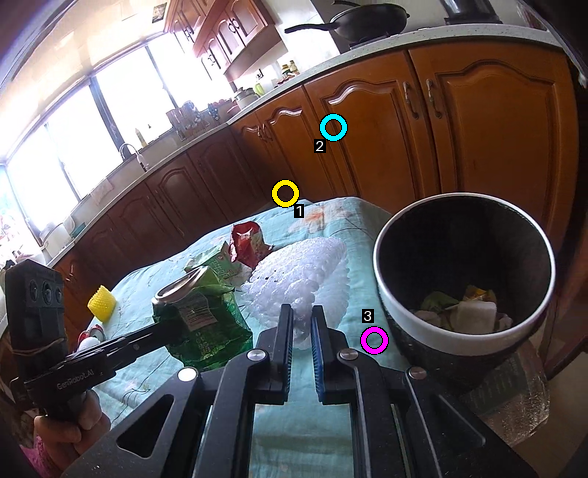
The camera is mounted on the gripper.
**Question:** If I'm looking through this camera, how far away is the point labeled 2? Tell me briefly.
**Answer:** From where the picture was taken, the point labeled 2 is about 75cm away.

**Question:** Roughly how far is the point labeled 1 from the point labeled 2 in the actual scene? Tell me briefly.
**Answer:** The vector from the point labeled 1 to the point labeled 2 has a length of 69cm.

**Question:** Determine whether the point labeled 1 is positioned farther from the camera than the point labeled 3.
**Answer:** Yep

